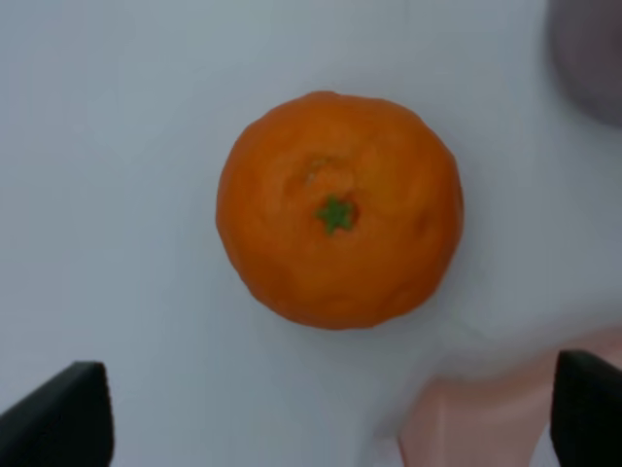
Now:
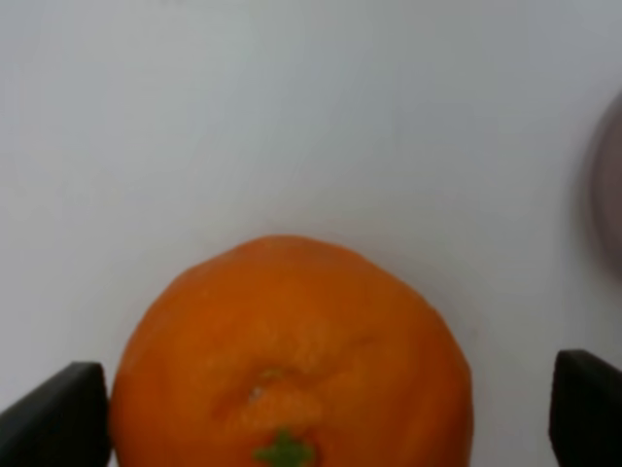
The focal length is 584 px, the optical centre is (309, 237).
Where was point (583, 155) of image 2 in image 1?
[549, 19]
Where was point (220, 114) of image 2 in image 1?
[276, 14]
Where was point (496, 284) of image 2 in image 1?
[490, 125]
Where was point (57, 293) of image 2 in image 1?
[172, 158]
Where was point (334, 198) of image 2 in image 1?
[364, 71]
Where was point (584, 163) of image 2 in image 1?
[550, 26]
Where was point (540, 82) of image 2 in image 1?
out of view
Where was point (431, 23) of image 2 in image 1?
out of view
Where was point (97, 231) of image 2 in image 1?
[196, 110]
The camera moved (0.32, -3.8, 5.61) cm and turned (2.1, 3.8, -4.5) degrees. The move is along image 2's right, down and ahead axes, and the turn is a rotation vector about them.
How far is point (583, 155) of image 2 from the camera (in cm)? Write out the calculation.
Same point in image 1: (549, 19)
Lens distortion: small
With the camera's turn undone = (549, 19) rotated by (-2.1, -3.8, 4.5) degrees = (517, 65)
Shift in y = 65 - 155 = -90 px
Pixels from centre = 65 - 237 = -172 px
Depth = (focal length × move down - pixels from centre × move ahead) / shift = (584 × (-3.8) - (-172) × 5.61) / (-90) = (-2219.2 - (-964.92)) / (-90) = -1254.28 / (-90) = 13.9 cm
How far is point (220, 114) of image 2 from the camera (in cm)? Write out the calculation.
Same point in image 1: (276, 14)
Lens distortion: small
With the camera's turn undone = (276, 14) rotated by (-2.1, -3.8, 4.5) degrees = (254, 34)
Shift in y = 34 - 114 = -80 px
Pixels from centre = 34 - 237 = -203 px
Depth = (focal length × move down - pixels from centre × move ahead) / shift = (584 × (-3.8) - (-203) × 5.61) / (-80) = (-2219.2 - (-1138.83)) / (-80) = -1080.37 / (-80) = 13.5 cm
